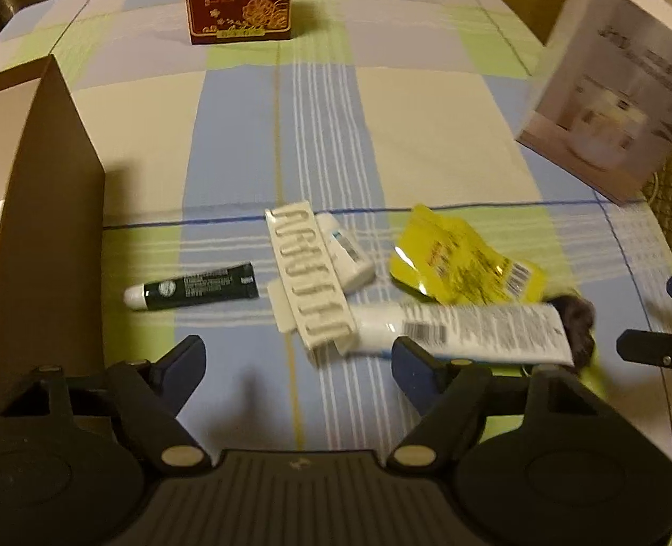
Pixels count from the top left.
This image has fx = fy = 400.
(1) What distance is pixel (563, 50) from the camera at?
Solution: 23.1 centimeters
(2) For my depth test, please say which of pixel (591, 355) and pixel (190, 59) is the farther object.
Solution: pixel (190, 59)
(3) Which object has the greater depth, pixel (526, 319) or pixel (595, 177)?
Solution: pixel (595, 177)
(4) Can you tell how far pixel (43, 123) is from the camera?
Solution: 14.9 centimeters
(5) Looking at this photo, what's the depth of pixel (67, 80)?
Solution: 30.1 centimeters
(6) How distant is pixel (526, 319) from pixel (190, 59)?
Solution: 35.9 centimeters
